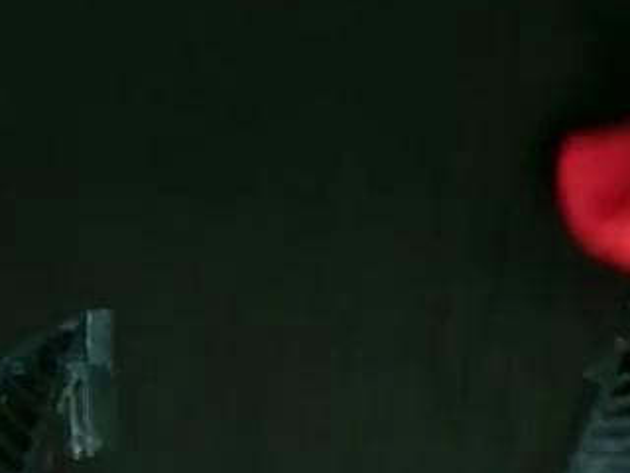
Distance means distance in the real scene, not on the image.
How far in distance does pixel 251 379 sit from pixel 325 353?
0.082ft

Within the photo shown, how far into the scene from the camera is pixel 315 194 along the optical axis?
11.10 inches

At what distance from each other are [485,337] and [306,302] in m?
0.056

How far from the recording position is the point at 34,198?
278mm

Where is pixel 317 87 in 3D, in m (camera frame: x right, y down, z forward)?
(0.001, -0.047, 0.282)

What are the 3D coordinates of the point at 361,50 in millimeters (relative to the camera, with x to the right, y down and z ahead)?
(14, -58, 282)

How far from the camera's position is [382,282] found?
0.928 ft

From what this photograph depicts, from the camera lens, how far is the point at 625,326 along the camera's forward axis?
28.6 cm

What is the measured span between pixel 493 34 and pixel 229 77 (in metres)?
0.082

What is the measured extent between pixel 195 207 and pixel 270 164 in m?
0.027

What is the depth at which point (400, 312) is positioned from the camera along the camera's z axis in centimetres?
28.3

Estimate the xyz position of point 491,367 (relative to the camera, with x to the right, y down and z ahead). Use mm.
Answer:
(54, 41, 285)

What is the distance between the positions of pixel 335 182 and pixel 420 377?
0.217ft

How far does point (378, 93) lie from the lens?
28.3 centimetres

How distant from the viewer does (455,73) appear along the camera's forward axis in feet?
0.931

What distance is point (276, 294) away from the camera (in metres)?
0.282

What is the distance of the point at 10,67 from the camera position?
278 mm

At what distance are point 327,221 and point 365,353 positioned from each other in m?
0.043
